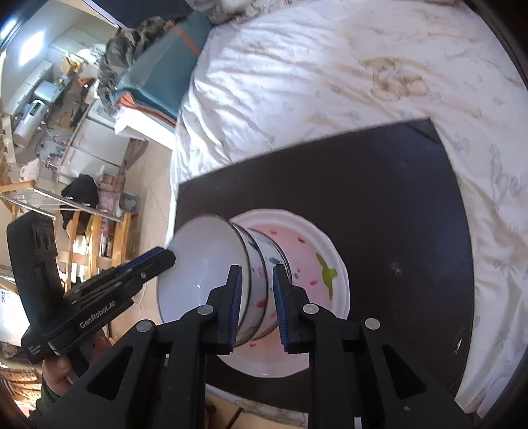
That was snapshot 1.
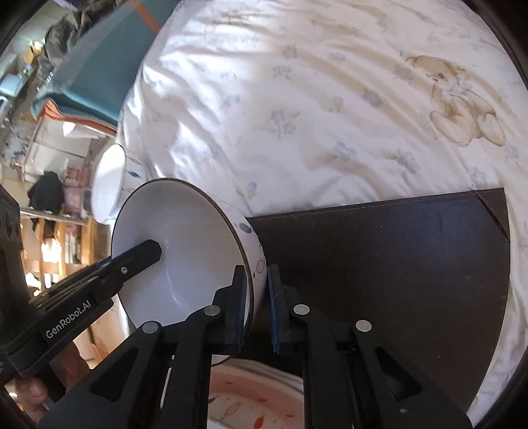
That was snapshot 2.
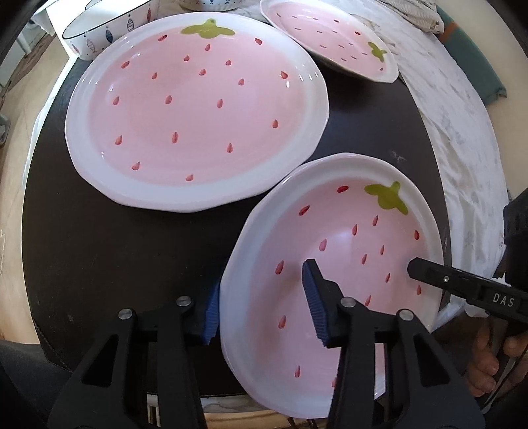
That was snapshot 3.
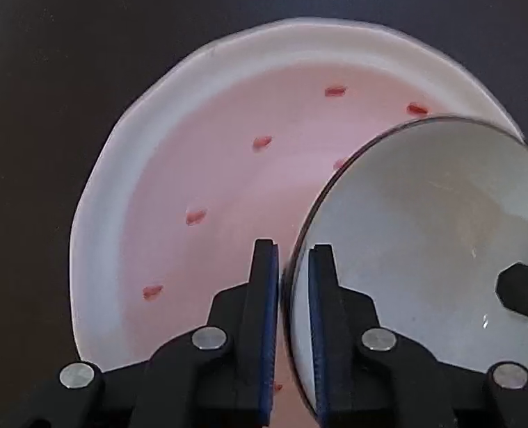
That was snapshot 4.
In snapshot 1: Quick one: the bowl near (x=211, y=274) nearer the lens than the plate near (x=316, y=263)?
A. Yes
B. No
A. Yes
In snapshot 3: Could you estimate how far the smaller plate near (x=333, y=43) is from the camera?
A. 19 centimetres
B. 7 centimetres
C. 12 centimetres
A. 19 centimetres
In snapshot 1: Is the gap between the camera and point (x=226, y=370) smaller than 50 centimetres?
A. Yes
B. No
A. Yes
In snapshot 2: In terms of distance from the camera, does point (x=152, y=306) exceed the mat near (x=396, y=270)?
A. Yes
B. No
A. Yes
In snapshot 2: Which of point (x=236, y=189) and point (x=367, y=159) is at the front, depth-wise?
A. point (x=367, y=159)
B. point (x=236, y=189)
A. point (x=367, y=159)
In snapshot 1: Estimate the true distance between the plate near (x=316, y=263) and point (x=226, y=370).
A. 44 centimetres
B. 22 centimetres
B. 22 centimetres
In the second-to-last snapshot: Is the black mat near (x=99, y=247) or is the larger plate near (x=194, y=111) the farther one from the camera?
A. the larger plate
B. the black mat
A. the larger plate
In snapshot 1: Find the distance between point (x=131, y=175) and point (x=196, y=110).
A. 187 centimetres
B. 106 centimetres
A. 187 centimetres
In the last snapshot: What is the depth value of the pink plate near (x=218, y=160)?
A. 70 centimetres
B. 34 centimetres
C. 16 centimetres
C. 16 centimetres
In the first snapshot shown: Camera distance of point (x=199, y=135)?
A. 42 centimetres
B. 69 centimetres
A. 42 centimetres
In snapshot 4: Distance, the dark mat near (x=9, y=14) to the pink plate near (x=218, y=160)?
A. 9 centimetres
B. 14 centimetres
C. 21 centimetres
B. 14 centimetres
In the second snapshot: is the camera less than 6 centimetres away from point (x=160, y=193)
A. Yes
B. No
B. No
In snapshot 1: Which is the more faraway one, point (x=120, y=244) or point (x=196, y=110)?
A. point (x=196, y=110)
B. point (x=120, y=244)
B. point (x=120, y=244)
